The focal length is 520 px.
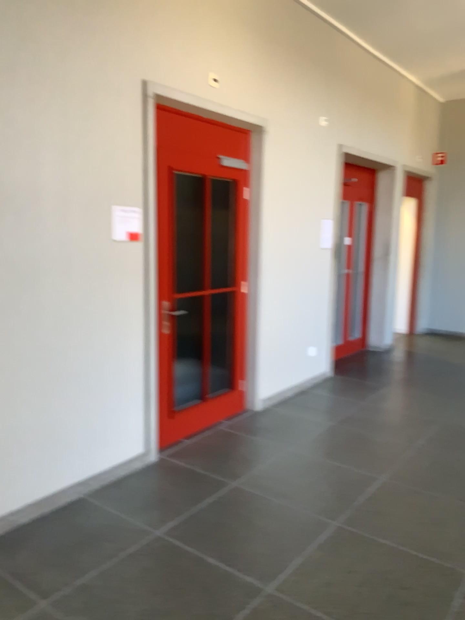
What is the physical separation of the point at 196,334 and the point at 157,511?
1660mm

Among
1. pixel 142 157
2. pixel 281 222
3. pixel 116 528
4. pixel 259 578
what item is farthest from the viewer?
pixel 281 222

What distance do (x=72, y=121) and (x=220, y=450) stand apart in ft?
7.78

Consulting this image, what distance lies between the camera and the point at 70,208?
2881 mm

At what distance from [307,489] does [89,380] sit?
4.87ft

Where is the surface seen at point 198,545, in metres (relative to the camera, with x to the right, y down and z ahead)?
(-0.17, 1.22, 2.62)

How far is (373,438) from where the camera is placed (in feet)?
13.1

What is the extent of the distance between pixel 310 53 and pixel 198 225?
2.05 metres

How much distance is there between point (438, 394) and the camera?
498cm

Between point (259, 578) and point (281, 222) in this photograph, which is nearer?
point (259, 578)

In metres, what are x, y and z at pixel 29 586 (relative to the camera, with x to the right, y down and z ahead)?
(-0.89, 1.25, 2.31)

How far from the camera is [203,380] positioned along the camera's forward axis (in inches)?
171

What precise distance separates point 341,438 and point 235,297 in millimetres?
1448

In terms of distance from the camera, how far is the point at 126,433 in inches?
134

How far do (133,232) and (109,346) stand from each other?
0.72 metres

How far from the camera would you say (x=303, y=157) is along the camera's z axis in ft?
15.8

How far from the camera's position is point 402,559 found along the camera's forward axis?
8.32 feet

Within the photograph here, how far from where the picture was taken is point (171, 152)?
3.58m

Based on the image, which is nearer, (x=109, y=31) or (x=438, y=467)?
(x=109, y=31)

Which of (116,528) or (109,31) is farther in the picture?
(109,31)

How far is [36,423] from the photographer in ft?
9.30

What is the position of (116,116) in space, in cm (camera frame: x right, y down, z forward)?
(-68, -110, 307)

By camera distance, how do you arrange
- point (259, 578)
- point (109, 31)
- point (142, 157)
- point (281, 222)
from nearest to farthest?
point (259, 578)
point (109, 31)
point (142, 157)
point (281, 222)
